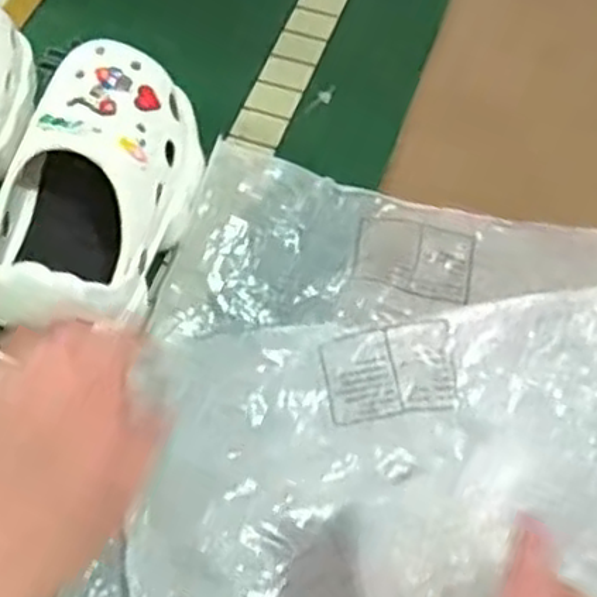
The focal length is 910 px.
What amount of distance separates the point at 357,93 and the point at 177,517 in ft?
1.183

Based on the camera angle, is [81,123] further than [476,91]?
No

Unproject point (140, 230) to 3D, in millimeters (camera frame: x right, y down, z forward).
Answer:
(-95, -40, 539)

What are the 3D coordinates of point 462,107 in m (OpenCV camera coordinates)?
(0.121, -0.143, 0.693)

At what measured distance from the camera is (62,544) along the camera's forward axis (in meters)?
0.366

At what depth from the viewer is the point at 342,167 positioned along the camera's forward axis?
67.4cm

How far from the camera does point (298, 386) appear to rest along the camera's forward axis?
1.833 feet

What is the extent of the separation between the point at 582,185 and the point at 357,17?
0.227 m

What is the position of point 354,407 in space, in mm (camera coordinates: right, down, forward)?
(32, 63, 552)

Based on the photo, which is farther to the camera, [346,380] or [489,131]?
[489,131]

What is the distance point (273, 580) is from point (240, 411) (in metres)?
0.099

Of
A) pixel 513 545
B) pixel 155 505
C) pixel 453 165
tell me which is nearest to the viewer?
pixel 513 545

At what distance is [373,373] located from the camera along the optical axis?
559 mm

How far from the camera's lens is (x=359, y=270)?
2.009 feet

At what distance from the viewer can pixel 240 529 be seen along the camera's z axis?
0.515 m

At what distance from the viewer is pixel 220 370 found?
22.29 inches

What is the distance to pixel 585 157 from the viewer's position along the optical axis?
68.6 cm

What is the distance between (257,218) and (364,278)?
8.1 centimetres

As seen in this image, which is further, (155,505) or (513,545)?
(155,505)

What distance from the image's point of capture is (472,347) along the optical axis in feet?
1.852

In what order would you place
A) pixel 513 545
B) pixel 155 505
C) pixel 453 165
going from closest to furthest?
1. pixel 513 545
2. pixel 155 505
3. pixel 453 165

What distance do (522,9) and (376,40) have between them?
11.4cm

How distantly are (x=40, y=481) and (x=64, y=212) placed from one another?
24.9 centimetres
